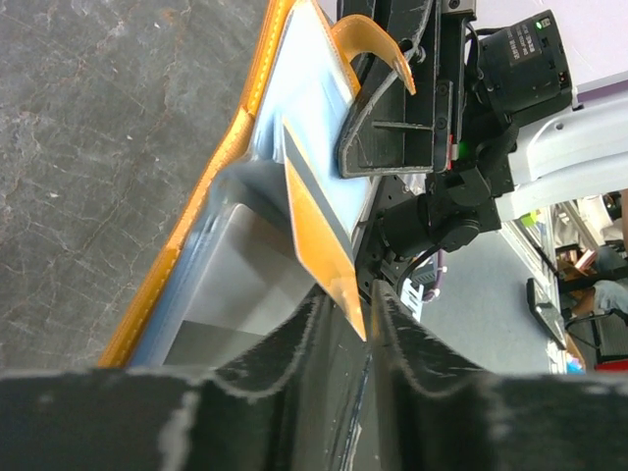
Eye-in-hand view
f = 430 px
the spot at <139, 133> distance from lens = 33.4 centimetres
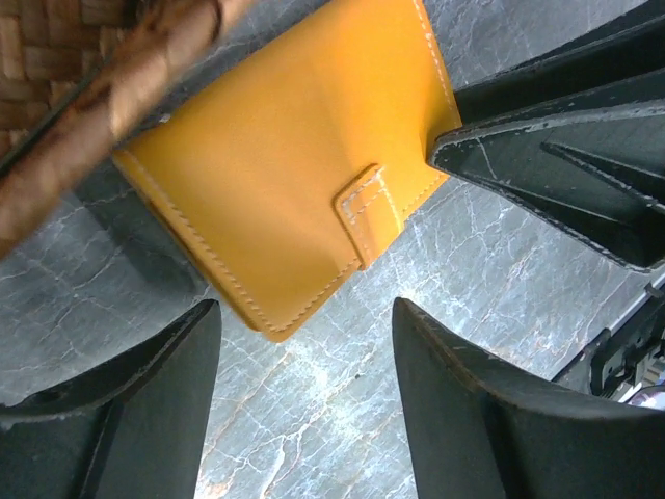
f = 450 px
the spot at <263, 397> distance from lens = 18.3 centimetres
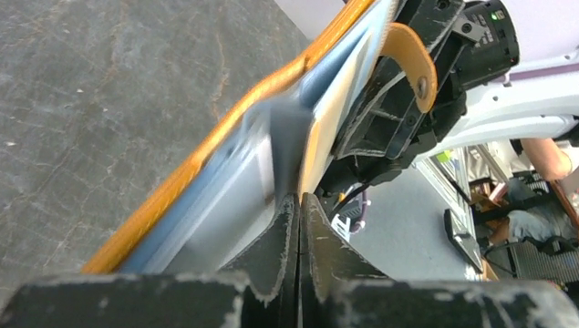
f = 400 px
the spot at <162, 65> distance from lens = 40.5 centimetres
